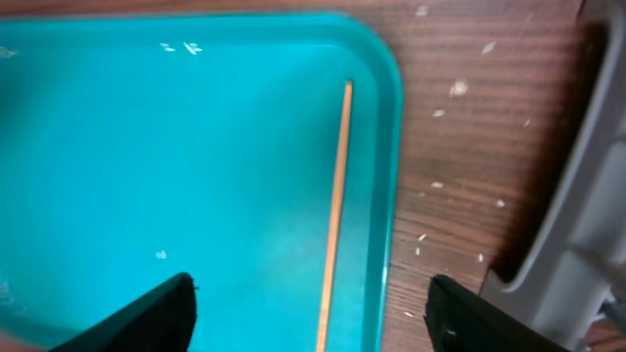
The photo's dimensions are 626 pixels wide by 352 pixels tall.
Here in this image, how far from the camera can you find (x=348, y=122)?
7.87 inches

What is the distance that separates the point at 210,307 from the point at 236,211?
0.099m

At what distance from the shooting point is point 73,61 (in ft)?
0.750

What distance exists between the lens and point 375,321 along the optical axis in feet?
0.768

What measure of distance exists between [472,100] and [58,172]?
0.319 metres

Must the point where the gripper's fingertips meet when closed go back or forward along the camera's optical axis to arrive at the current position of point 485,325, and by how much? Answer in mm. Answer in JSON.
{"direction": "back", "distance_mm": 30}

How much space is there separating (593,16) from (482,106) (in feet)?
0.209

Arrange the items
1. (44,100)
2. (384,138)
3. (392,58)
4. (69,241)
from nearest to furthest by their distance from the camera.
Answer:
(392,58) → (384,138) → (44,100) → (69,241)

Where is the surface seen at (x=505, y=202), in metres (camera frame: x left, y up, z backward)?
(-0.122, -0.018, -0.197)

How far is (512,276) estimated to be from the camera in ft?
0.638

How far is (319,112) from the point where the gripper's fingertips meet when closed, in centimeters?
13.1

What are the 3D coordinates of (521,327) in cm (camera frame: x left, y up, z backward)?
(-4.2, -3.0, -6.2)

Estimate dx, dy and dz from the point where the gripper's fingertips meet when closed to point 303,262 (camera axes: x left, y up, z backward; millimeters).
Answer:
(5, -31, -144)

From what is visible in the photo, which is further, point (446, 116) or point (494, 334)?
point (446, 116)

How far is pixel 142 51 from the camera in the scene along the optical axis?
215 mm

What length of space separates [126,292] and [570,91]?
0.368m

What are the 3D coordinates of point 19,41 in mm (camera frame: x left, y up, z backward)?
(214, 98, -232)

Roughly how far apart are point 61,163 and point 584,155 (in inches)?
13.98

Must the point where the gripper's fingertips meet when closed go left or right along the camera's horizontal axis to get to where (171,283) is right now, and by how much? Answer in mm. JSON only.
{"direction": "left", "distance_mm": 37}

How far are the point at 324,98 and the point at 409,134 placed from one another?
0.057m

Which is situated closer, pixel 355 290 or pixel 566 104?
pixel 566 104

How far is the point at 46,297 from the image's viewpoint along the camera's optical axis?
319mm

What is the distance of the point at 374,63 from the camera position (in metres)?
0.184

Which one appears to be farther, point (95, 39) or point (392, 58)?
point (95, 39)

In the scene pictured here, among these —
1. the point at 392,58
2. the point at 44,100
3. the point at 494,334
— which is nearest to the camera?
the point at 494,334

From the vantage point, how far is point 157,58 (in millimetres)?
214

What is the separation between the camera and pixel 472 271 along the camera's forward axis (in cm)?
21.6
